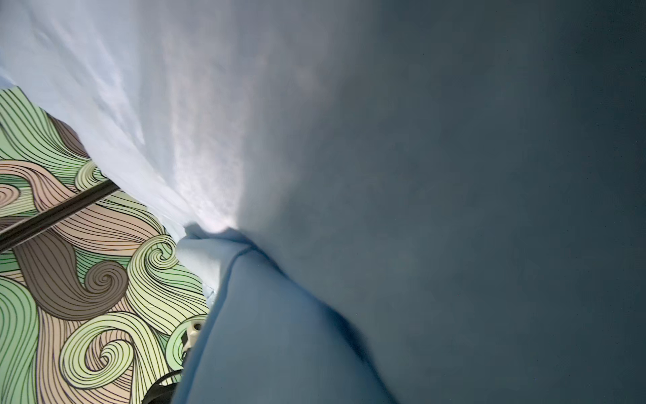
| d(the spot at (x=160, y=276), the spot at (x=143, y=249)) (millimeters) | 103 |
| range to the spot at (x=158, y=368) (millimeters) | 679 |
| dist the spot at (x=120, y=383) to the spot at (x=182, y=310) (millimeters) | 208 |
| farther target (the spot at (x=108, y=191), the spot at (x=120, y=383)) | spot at (x=108, y=191) |
